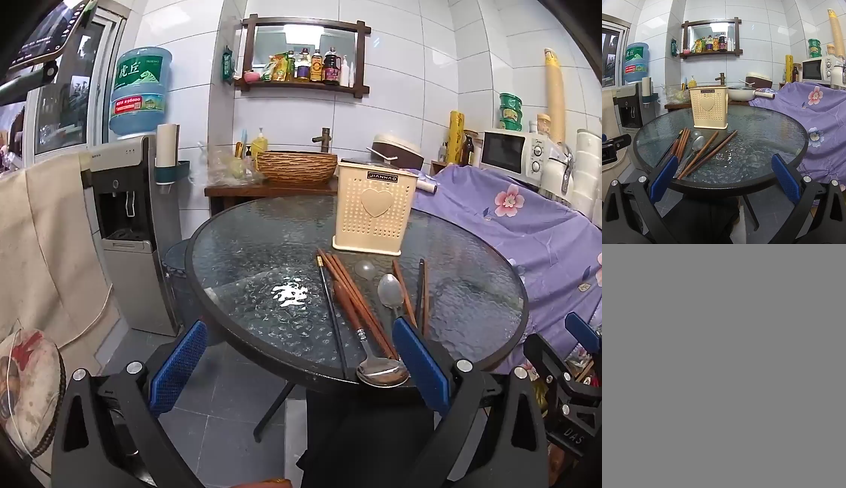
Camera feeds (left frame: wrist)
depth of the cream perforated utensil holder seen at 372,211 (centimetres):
38.7
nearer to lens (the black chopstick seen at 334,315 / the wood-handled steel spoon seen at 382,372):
wood-handled steel spoon
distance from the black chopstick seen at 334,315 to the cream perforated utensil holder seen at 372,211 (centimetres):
21.3
